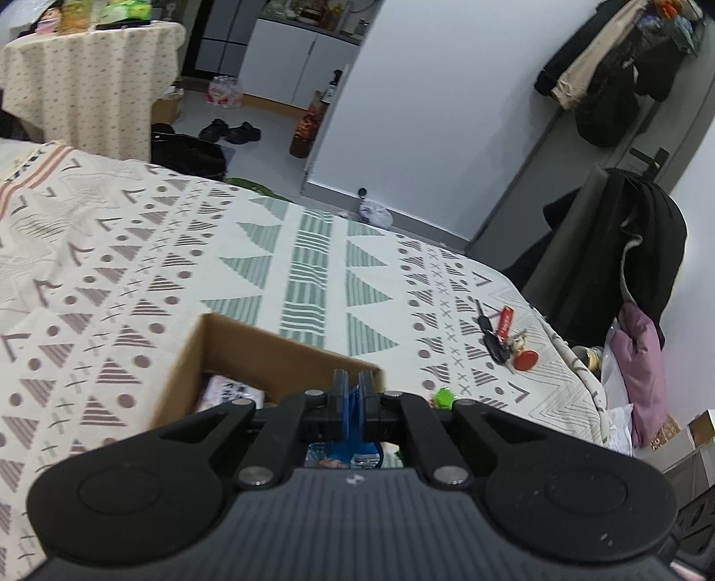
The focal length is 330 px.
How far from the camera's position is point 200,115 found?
1.743 m

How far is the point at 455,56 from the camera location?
1029 millimetres

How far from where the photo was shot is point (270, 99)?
2.158 meters

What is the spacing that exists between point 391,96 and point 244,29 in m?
2.033

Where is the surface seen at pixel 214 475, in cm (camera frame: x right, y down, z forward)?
(-2.8, 3.5, 5.6)

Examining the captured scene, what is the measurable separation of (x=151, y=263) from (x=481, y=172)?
1.450m

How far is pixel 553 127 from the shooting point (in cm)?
117.6

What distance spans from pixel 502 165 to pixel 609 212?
95.6cm

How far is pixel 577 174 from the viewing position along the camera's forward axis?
1.008m

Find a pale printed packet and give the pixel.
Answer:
[233, 391]

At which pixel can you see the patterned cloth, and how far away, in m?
(134,250), 0.367 m

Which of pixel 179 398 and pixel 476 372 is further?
pixel 476 372

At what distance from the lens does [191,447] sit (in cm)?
6.5

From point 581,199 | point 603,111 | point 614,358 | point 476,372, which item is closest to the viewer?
point 476,372

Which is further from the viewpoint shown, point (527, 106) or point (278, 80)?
point (278, 80)

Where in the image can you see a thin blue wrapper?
[355,402]

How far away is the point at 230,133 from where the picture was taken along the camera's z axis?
1561 mm

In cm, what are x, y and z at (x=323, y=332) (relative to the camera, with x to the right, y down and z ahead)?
(-3.5, 4.0, 39.3)

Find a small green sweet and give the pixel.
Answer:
(443, 397)

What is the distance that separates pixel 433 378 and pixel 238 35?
3106 mm

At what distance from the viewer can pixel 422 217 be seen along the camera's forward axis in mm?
1588
